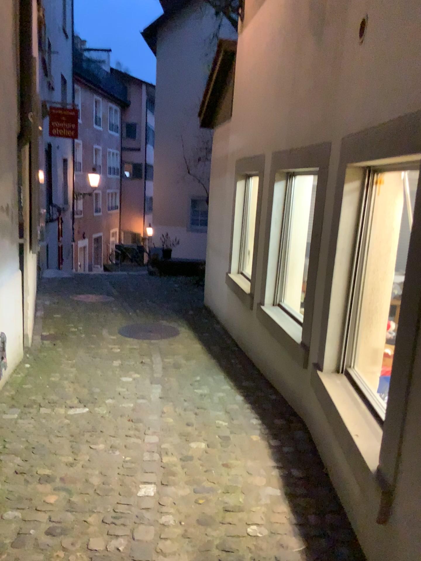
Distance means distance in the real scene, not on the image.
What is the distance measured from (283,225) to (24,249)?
2.21m

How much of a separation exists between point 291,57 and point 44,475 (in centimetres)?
317

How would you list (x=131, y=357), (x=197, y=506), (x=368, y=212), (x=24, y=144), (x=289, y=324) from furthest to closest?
(x=131, y=357) → (x=24, y=144) → (x=289, y=324) → (x=368, y=212) → (x=197, y=506)

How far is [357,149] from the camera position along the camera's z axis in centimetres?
221

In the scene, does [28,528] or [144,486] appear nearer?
[28,528]

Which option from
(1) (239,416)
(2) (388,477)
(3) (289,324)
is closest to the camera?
(2) (388,477)

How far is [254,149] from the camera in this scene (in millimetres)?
4426

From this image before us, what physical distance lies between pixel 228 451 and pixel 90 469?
2.45 feet

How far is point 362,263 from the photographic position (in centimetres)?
256

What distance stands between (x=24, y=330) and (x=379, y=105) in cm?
336

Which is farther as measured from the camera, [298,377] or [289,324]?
[289,324]

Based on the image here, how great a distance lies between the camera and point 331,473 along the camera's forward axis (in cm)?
232

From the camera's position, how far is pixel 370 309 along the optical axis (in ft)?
8.34

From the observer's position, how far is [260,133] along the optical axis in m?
4.21

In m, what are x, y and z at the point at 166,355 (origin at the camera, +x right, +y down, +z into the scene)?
(-0.40, 0.76, 4.31)

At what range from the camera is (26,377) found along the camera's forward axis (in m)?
3.54

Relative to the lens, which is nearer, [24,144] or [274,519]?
[274,519]

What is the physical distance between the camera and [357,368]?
2.42 m

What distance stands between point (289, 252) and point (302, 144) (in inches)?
36.6

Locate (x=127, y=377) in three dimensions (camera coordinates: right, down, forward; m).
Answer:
(-0.66, 0.83, 3.70)

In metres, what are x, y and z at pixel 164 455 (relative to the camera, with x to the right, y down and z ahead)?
(-0.25, 0.99, 2.50)

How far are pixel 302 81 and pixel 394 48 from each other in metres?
1.47

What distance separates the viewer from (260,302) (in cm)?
417
